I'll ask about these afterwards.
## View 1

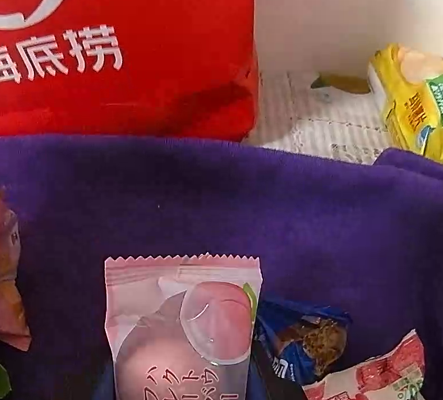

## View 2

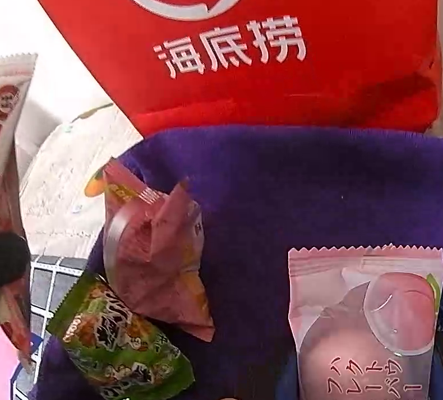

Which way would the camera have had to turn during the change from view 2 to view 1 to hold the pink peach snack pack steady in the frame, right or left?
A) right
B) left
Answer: B
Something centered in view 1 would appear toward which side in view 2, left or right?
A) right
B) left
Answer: A
